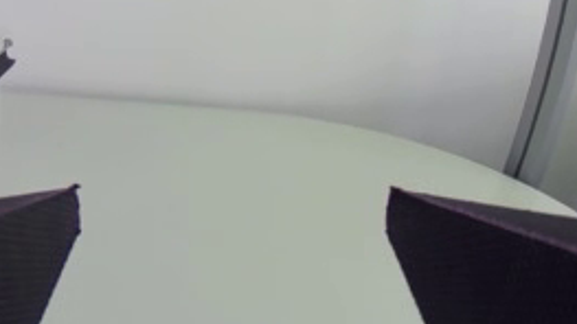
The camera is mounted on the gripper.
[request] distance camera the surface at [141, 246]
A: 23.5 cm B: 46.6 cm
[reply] B
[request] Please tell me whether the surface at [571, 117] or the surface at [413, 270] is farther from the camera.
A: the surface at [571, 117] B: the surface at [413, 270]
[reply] A
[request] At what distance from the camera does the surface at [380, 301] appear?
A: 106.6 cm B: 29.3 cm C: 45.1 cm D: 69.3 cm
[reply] C
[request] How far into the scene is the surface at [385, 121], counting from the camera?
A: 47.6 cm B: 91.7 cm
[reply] B
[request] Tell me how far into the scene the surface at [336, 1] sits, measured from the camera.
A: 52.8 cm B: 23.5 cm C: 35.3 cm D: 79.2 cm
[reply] D
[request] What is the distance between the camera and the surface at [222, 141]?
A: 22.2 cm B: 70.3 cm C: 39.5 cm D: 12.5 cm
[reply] B
